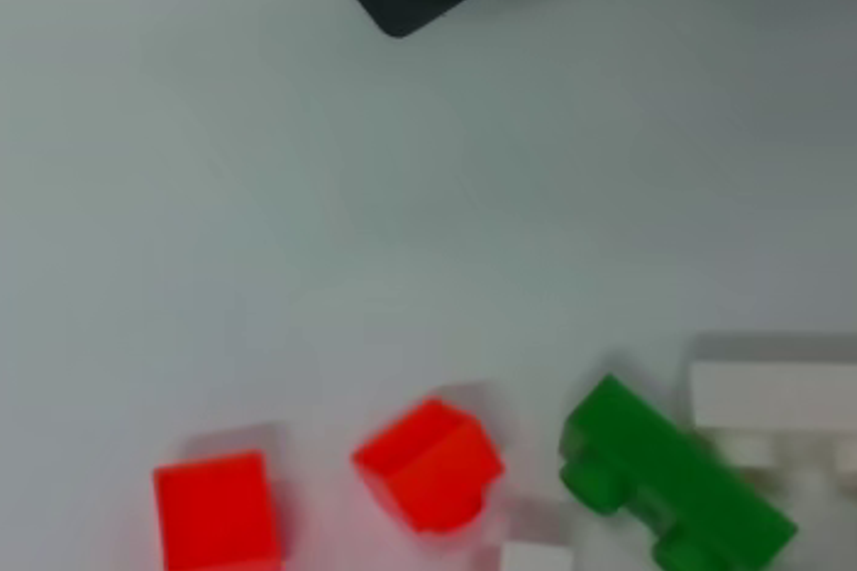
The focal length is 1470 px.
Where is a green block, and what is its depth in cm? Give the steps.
Position in the image: (716, 528)
Opposite edges: (643, 521), (706, 447)
Apparent size = √((706 - 643)² + (521 - 447)²) = 97 px
Actual size ≈ 1.4 cm
Distance = focal length × actual size / apparent size = 1470 × 1.4 / 97 = 21.2 cm
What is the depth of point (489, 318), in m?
0.22
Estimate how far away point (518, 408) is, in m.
0.22
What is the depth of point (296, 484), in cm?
21.3
